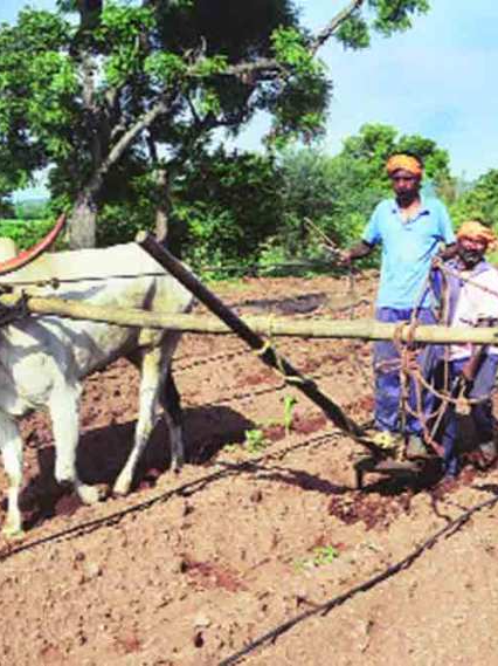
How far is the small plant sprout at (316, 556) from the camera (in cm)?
554.3
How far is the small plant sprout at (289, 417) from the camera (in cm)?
825.0
